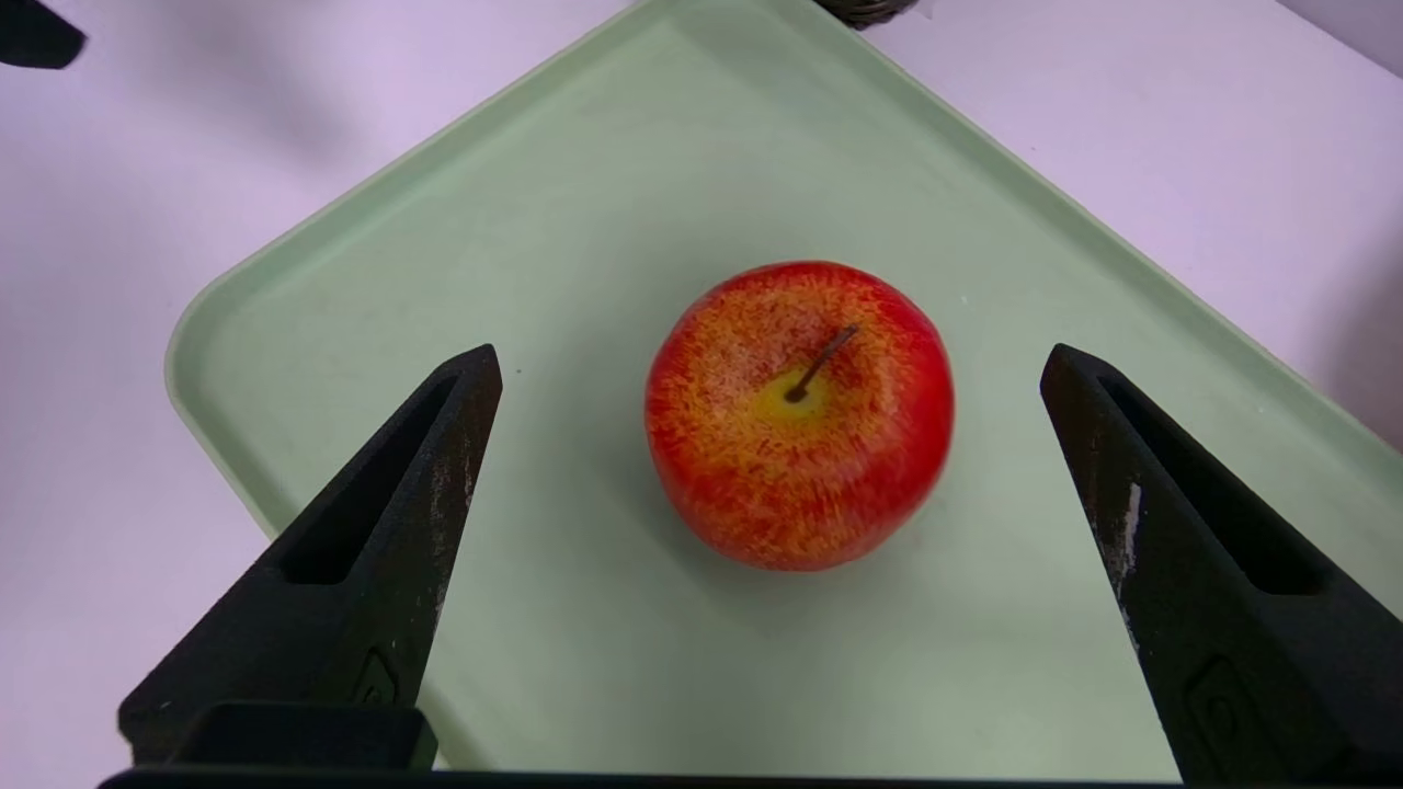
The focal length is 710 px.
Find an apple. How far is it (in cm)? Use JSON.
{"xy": [801, 387], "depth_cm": 16.7}
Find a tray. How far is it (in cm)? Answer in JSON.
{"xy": [718, 144], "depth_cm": 27.2}
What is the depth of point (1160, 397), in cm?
23.9
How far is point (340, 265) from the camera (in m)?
0.25
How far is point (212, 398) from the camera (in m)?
0.23
